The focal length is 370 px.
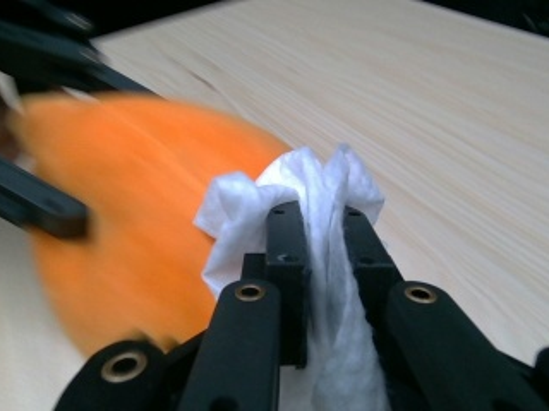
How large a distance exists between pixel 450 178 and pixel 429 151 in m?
0.032

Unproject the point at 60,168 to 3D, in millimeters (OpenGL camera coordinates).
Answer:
(-68, 12, -119)

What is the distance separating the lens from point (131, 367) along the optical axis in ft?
0.193

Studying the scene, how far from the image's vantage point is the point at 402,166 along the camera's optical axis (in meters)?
0.270

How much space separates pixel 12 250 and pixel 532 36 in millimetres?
531

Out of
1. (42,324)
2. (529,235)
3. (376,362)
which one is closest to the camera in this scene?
(376,362)

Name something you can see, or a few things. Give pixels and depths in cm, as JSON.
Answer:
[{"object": "crumpled white wipe", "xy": [316, 184], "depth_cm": 10.9}]

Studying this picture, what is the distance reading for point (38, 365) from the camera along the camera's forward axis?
0.183 meters

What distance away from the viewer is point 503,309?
0.624 ft

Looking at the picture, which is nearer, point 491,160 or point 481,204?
point 481,204

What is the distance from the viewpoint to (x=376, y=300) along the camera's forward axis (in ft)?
0.248

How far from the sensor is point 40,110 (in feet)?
0.430

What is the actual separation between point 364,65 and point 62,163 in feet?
1.092

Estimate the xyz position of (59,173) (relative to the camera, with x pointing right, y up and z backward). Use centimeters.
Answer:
(-6.9, 1.0, -11.9)

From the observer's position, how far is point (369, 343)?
2.82 inches

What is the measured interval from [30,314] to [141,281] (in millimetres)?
144

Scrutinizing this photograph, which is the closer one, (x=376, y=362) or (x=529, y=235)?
(x=376, y=362)

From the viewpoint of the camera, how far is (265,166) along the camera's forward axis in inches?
4.82
